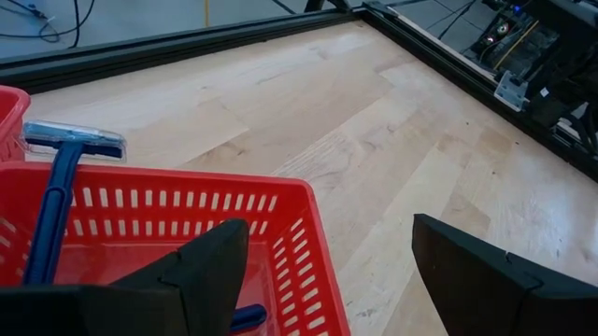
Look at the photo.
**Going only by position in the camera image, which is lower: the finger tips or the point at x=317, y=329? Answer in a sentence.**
The point at x=317, y=329 is lower in the camera image.

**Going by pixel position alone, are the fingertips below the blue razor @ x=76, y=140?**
Yes.

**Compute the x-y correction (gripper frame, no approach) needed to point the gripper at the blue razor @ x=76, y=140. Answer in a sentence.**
To point right at the blue razor @ x=76, y=140, I need to shift 117 mm to the left and 21 mm up.

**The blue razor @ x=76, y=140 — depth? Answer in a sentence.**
The blue razor @ x=76, y=140 has a depth from the camera of 142 mm.

